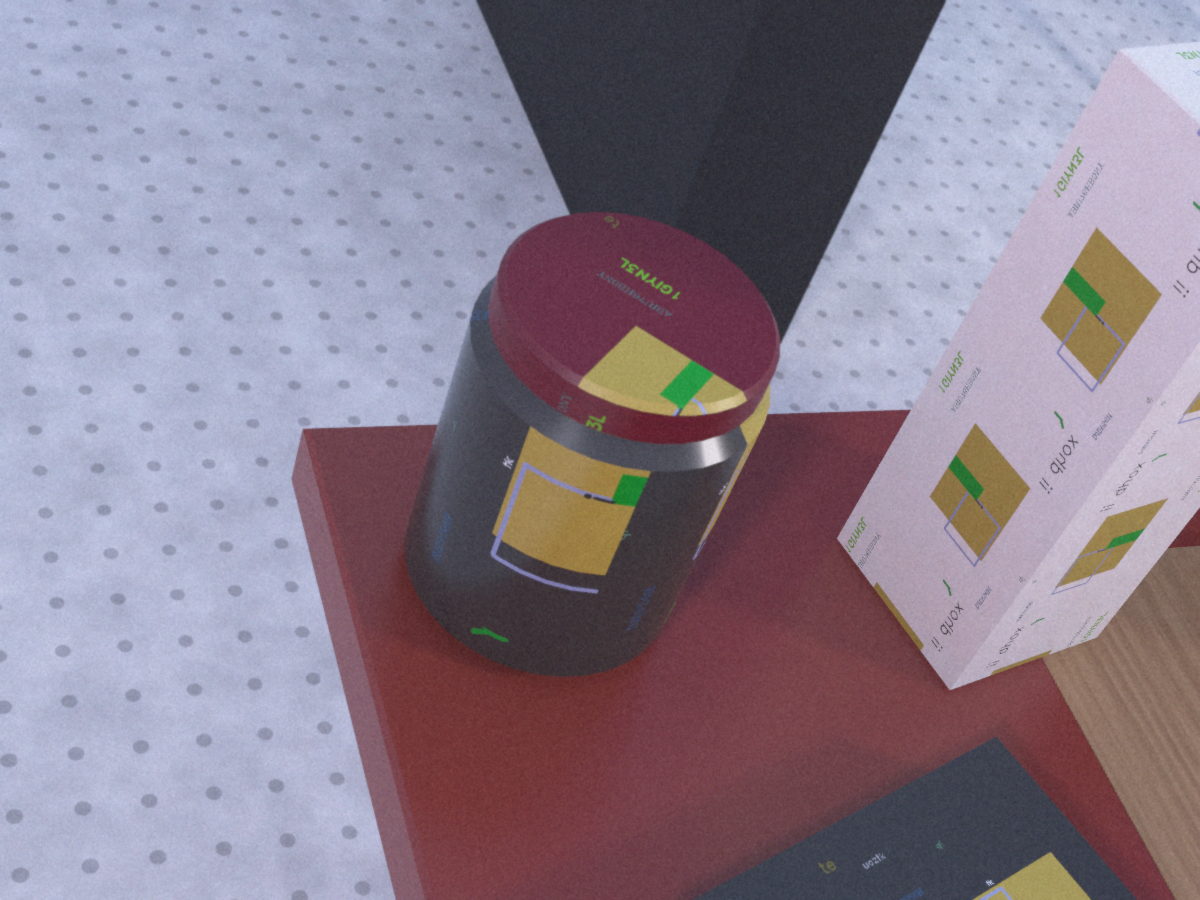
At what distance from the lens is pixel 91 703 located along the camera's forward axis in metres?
1.247

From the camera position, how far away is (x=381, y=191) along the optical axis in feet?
5.763

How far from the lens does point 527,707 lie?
51.2 centimetres

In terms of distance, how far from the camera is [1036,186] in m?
2.130

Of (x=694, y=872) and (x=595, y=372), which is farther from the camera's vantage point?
(x=694, y=872)

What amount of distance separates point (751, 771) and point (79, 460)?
1007 millimetres

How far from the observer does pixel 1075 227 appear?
0.481 meters

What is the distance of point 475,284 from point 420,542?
47.23 inches

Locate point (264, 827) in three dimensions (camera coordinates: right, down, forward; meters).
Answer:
(-0.242, 0.272, 1.217)

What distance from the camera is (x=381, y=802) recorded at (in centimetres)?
49.6

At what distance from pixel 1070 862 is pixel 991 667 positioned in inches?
3.32

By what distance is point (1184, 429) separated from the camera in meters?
0.494

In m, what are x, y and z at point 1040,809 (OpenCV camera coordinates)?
(0.133, 0.108, 0.510)

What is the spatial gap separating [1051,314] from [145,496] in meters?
1.035

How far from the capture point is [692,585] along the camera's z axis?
0.565 m

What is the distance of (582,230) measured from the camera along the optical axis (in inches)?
18.98

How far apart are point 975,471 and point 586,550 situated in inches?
5.44

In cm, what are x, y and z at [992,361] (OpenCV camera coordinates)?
(12.0, -2.7, 51.8)

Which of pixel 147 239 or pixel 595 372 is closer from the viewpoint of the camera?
pixel 595 372

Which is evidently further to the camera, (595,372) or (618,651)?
(618,651)

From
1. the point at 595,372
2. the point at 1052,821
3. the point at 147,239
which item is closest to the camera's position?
the point at 595,372

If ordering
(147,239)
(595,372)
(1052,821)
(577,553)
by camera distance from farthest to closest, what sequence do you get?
(147,239)
(1052,821)
(577,553)
(595,372)

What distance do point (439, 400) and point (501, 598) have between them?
108.4cm
